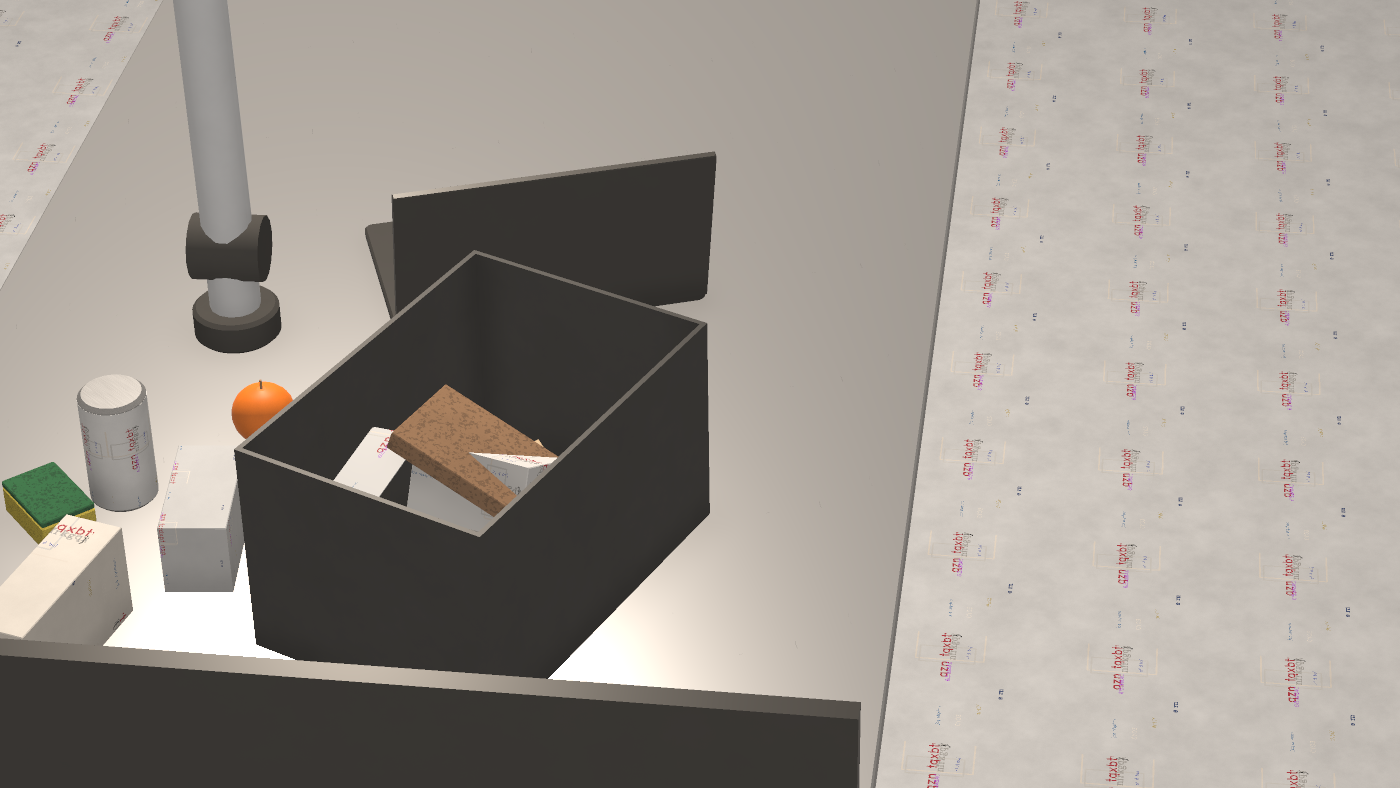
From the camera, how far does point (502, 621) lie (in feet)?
9.54

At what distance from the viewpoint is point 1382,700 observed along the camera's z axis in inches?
160.24

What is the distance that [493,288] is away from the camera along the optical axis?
3212 mm

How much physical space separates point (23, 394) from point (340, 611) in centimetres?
59.8

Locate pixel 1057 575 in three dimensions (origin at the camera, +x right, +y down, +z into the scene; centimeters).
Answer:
(45.9, 23.3, 428.4)

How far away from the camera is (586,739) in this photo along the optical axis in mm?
2509

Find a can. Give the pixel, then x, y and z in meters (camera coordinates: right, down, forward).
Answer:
(117, 443), at (-0.556, 0.047, 3.184)

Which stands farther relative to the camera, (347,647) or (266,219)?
(266,219)

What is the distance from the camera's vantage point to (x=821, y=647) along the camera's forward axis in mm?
3049

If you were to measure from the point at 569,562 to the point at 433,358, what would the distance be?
0.999 ft

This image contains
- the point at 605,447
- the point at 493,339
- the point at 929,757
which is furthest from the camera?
the point at 929,757

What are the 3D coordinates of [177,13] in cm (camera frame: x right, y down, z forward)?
(-51.0, -37.1, 325.6)

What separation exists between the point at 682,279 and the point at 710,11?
66.4 centimetres

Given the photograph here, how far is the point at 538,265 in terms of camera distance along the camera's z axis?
343.4 cm

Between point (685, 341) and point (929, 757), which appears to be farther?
point (929, 757)

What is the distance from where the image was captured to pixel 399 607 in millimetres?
2929

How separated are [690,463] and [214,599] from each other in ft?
1.52

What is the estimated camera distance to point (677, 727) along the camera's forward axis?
249.1 cm
